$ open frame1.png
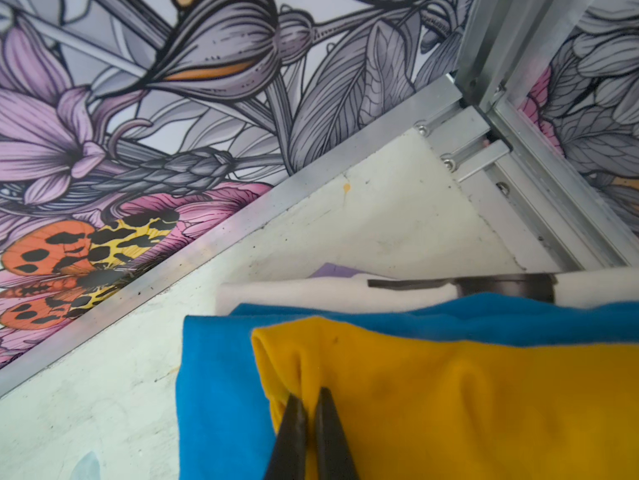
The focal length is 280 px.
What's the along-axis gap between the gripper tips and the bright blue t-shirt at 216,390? 1.0 in
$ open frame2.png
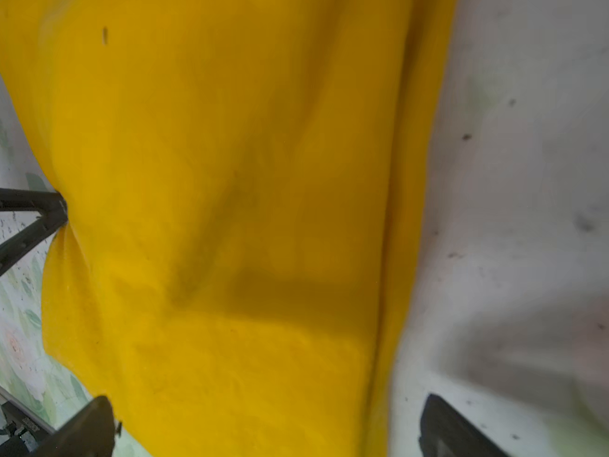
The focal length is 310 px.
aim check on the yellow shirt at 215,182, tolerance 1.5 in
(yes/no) no
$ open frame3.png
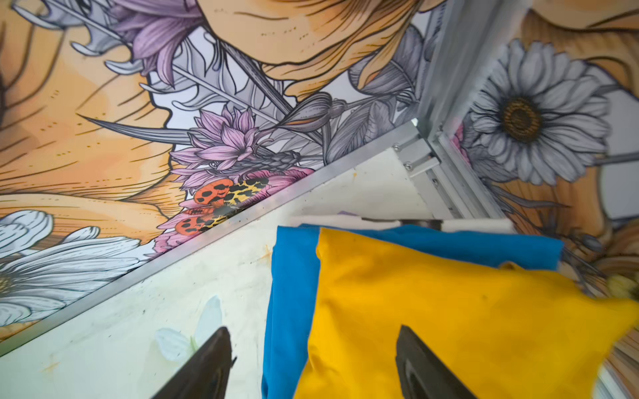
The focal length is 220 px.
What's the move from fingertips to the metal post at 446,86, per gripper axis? 5.5 in right, 3.6 in up and 7.8 in forward
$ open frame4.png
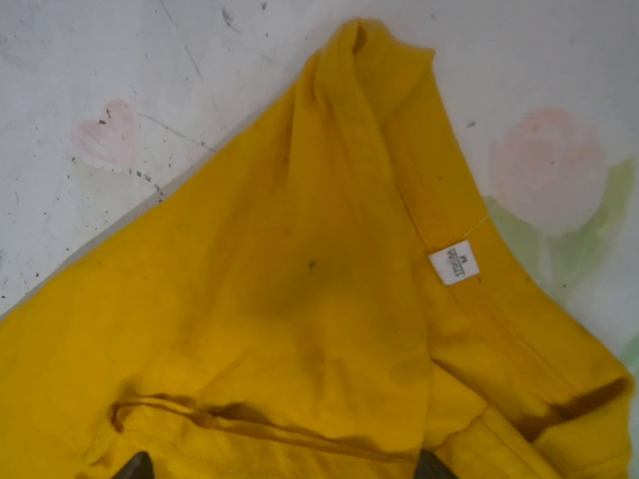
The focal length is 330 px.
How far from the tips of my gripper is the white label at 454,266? 4.0 in
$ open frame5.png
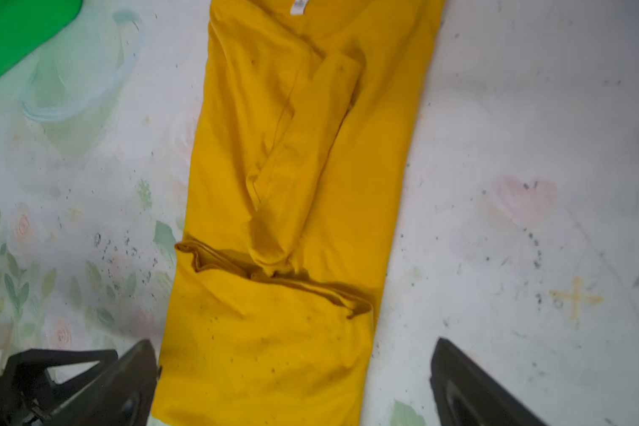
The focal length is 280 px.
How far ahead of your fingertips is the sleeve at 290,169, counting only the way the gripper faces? 6.5 in
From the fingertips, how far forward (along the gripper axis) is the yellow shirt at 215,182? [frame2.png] 1.2 in
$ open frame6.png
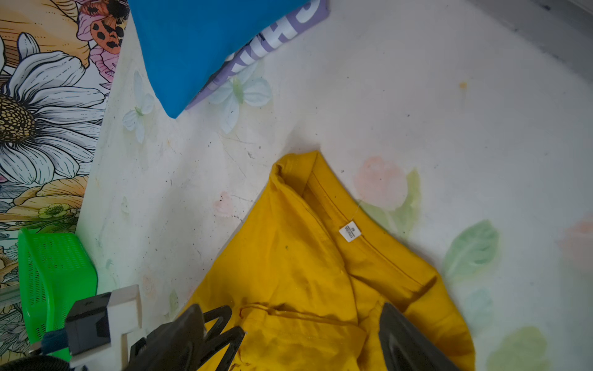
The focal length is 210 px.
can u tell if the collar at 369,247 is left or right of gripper right
